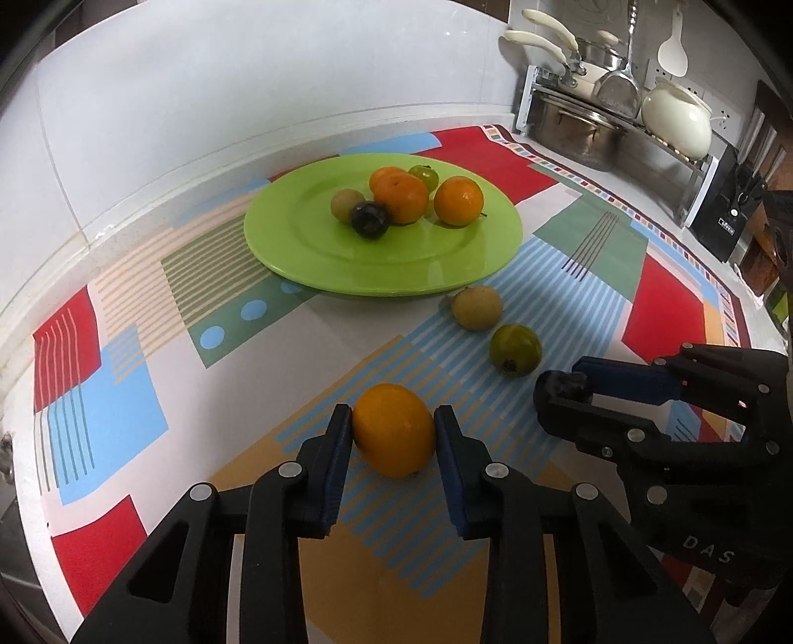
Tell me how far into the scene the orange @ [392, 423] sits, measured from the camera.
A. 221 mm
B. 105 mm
B
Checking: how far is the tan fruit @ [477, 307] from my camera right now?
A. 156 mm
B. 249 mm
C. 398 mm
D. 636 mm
A
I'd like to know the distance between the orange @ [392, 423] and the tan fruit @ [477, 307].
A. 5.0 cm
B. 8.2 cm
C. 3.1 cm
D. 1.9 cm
B
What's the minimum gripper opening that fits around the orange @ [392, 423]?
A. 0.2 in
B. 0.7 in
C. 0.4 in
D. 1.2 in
D
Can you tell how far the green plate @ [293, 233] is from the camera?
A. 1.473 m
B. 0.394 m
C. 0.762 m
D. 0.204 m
D
